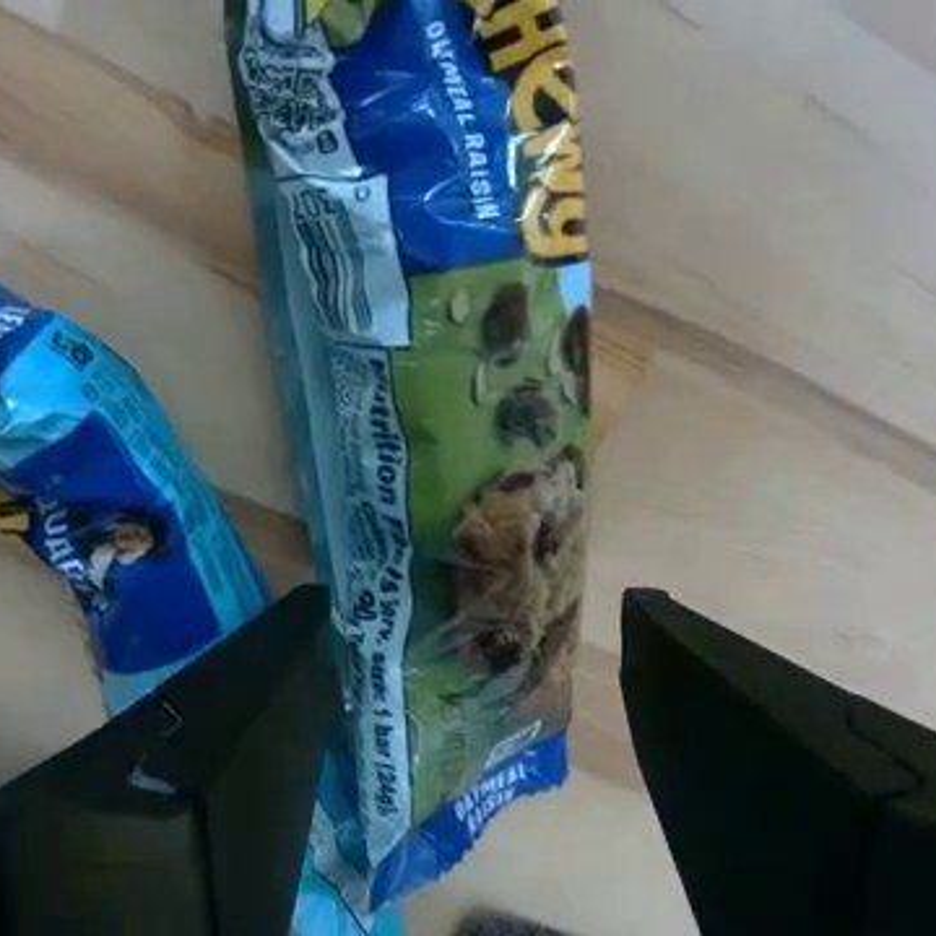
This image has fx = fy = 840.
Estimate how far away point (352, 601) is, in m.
0.102
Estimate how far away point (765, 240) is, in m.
0.107
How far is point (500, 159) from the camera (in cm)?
8.4
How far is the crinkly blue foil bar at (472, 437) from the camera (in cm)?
9.8
